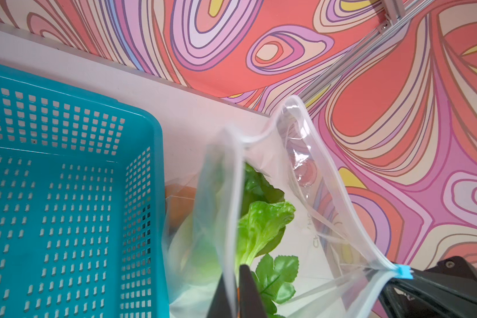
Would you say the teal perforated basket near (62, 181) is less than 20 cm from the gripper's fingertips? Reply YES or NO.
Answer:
NO.
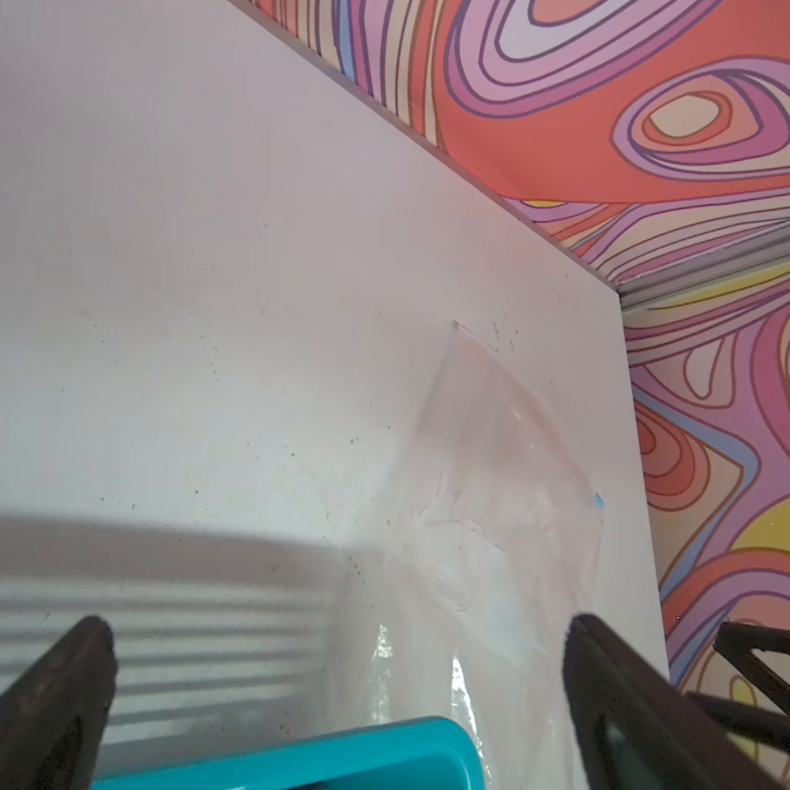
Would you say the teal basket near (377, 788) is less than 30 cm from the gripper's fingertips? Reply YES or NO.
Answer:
YES.
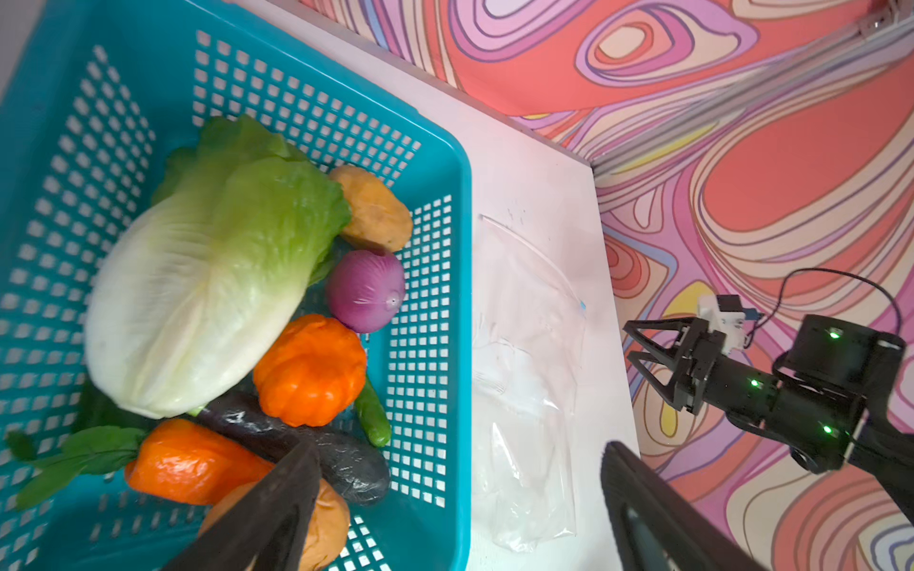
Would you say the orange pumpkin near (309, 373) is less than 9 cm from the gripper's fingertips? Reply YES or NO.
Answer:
NO.
